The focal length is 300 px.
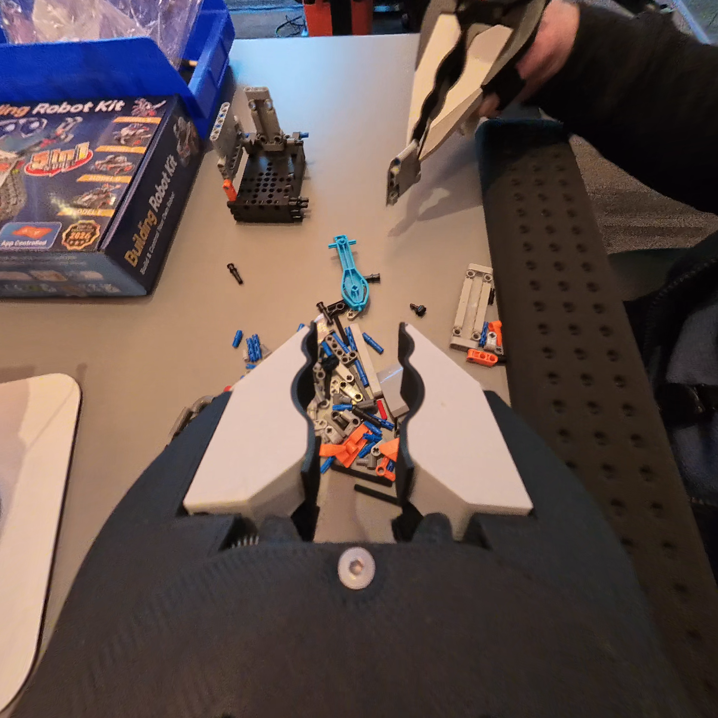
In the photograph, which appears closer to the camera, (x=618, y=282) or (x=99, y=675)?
(x=99, y=675)

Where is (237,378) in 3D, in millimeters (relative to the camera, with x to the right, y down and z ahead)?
(-106, 17, 261)

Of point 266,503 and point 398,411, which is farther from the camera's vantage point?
point 398,411

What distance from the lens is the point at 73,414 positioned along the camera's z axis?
251mm

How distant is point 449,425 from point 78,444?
30.5cm

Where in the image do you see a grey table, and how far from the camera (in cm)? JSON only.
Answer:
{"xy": [116, 330], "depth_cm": 28.5}

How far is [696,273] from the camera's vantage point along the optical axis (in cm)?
24.0

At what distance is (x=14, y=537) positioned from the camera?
21.7 centimetres

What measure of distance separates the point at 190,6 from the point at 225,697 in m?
0.603

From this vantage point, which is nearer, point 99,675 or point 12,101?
point 99,675

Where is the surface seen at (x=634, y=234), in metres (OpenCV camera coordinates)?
(1.087, -0.492, 1.187)

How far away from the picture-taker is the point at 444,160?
356mm

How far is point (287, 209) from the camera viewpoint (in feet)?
1.024

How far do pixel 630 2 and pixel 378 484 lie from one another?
2.077 ft

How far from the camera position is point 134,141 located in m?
0.299

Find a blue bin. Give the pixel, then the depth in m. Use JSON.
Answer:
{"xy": [116, 73], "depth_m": 0.319}

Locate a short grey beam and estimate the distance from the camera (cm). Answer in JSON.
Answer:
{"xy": [402, 171], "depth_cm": 26.5}

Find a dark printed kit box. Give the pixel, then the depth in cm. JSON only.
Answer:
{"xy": [89, 194], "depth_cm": 27.0}

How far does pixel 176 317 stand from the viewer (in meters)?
0.288

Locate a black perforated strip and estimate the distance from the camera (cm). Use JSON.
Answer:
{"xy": [563, 349], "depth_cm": 23.7}

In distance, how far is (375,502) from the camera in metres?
0.219

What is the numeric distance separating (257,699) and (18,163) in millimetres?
466
